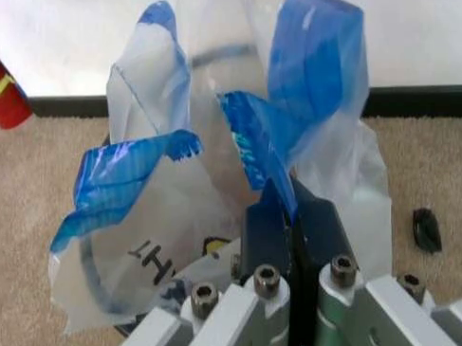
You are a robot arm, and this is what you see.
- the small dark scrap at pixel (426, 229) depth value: 0.45 m
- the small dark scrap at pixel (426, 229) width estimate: 0.03 m
